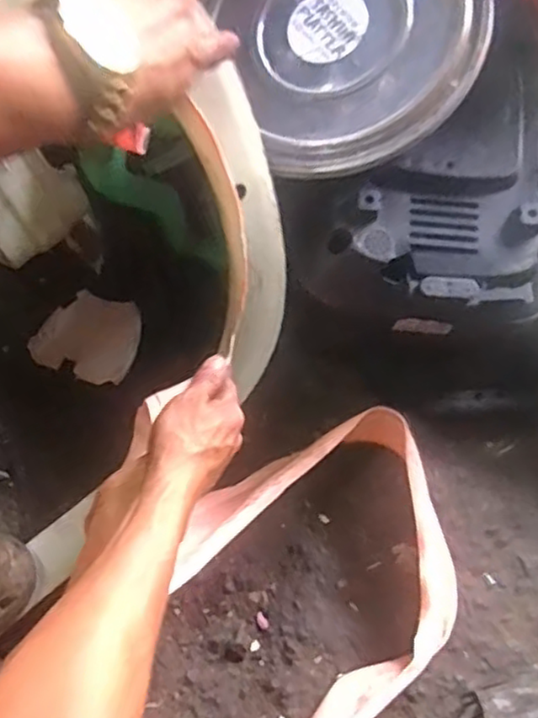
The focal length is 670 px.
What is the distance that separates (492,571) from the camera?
2.361ft

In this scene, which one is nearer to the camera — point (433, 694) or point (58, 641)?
point (58, 641)

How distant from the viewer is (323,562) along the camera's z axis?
702mm

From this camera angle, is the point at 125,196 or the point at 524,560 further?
the point at 524,560

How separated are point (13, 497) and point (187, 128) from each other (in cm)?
40.8

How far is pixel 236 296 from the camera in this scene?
566 millimetres

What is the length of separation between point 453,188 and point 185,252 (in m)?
0.265

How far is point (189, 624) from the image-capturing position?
25.69 inches

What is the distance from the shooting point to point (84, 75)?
306mm

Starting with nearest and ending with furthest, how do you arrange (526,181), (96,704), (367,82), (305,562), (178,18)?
(96,704) < (178,18) < (367,82) < (526,181) < (305,562)

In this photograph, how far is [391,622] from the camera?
67.9cm

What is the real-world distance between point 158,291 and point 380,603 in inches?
15.87

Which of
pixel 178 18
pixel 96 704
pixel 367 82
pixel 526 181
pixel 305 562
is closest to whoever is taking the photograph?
pixel 96 704

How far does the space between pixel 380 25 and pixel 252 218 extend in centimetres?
17.7

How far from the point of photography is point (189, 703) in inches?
24.73

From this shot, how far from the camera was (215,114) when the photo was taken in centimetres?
50.3

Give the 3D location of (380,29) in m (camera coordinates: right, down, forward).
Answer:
(0.085, -0.259, 0.564)

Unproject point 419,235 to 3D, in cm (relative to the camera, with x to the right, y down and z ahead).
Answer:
(12.8, -10.5, 60.9)

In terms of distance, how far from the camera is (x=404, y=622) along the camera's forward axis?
2.225ft

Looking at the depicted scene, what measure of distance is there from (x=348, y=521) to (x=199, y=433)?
0.287m

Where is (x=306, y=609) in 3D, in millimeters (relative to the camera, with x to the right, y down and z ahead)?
(36, 256, 674)

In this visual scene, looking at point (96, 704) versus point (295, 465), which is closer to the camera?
point (96, 704)

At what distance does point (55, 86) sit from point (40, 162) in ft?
1.122
